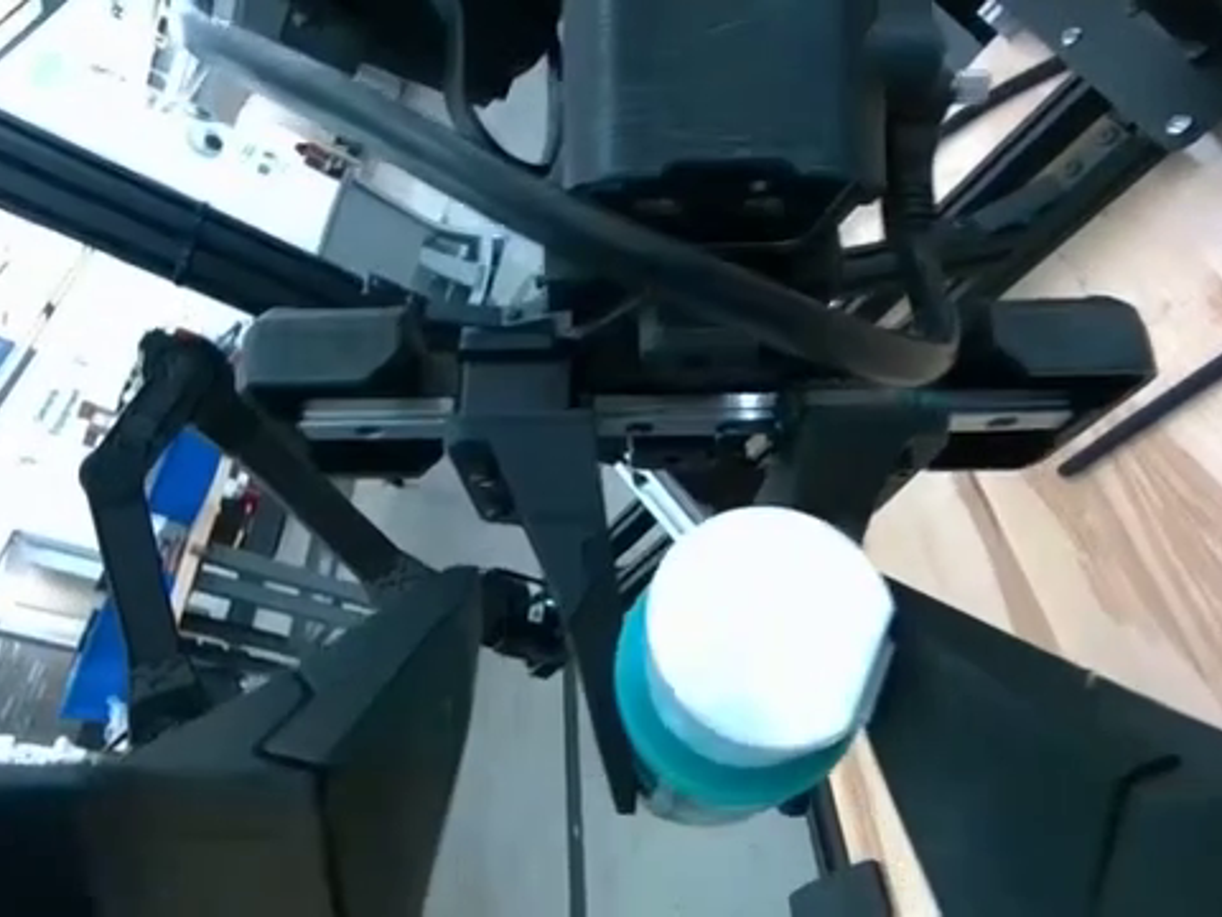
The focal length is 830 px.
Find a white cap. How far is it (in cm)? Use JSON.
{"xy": [770, 597], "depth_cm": 9.0}
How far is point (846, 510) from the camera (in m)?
0.168
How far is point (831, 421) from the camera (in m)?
0.162
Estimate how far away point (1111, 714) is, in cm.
6.7
